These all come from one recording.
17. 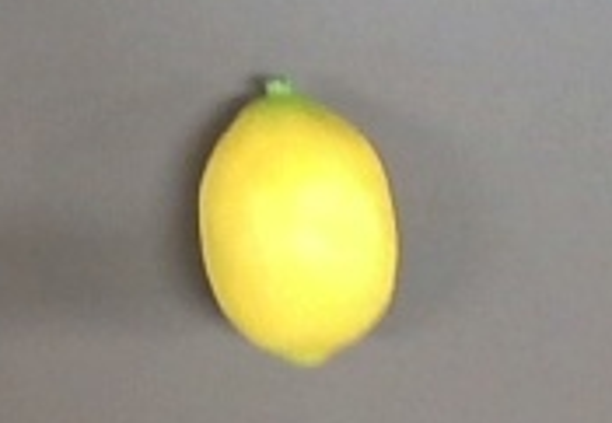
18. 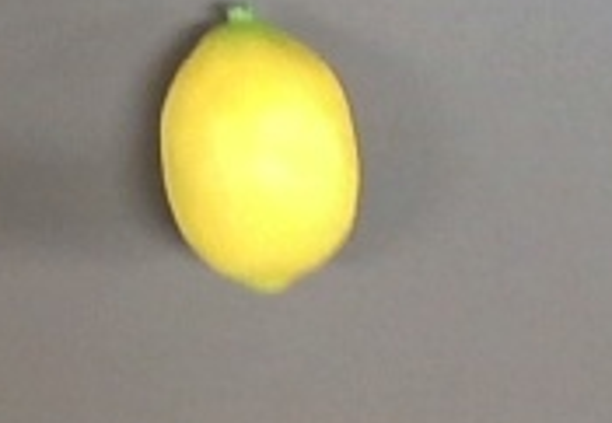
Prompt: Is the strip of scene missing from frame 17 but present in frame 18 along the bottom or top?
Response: Bottom.

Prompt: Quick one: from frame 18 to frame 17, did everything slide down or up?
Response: Down.

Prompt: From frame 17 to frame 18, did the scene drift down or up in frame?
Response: Up.

